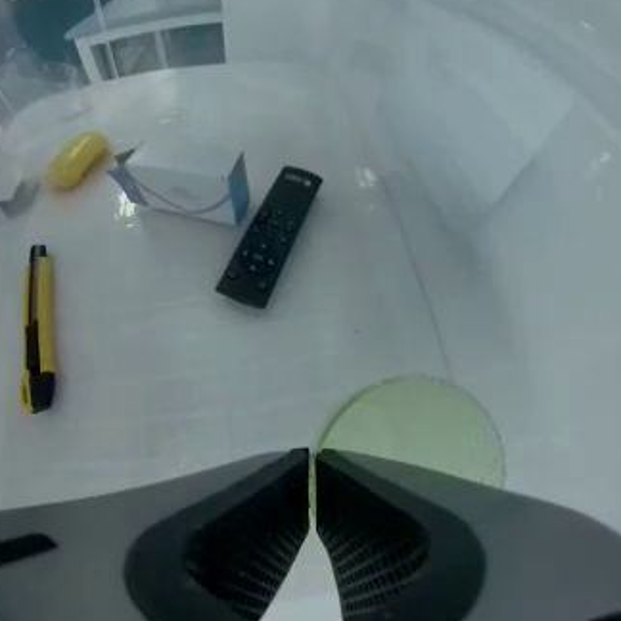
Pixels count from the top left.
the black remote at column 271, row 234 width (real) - 4.7 centimeters
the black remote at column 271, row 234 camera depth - 26.7 centimeters
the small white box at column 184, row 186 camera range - 23.8 centimeters
